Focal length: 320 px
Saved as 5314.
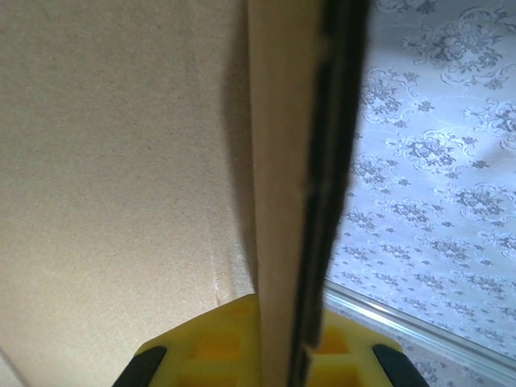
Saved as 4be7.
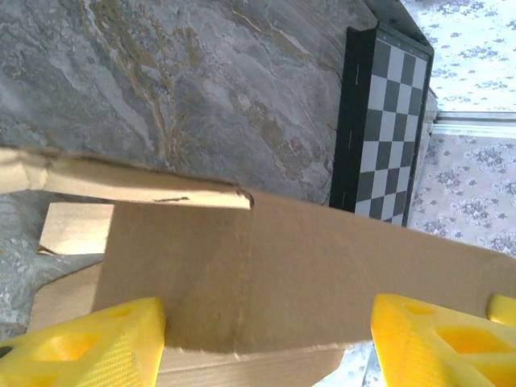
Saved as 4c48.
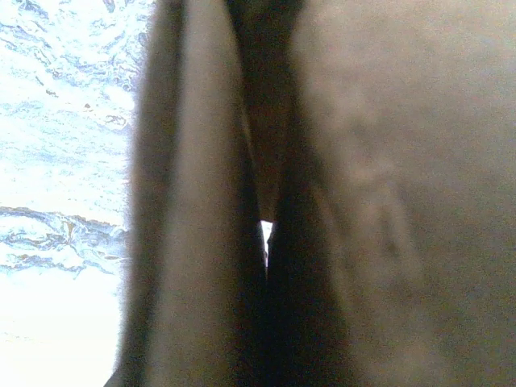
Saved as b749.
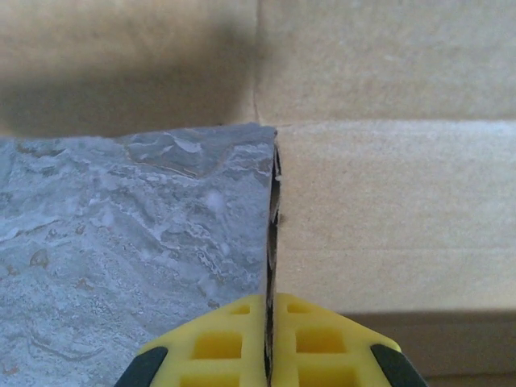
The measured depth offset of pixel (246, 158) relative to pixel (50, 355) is 11 cm.
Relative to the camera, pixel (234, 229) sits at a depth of 27 cm.
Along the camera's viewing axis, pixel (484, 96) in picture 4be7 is 59 cm out.
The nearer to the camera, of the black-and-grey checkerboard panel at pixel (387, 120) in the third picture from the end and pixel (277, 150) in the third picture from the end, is pixel (277, 150) in the third picture from the end.
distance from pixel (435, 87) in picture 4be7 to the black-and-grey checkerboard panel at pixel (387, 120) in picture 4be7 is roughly 26 cm
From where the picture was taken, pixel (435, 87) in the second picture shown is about 60 cm away.
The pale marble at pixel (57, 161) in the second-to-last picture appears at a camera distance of 32 cm.
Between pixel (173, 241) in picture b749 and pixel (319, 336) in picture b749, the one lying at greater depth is pixel (173, 241) in picture b749.
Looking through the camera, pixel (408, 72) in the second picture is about 44 cm away.
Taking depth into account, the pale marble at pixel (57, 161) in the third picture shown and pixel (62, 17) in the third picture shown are 15 cm apart.
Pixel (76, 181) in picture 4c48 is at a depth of 33 cm.
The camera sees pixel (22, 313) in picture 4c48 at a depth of 32 cm.
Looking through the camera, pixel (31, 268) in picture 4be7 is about 21 cm away.
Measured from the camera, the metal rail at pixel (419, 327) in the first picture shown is 67 cm away.
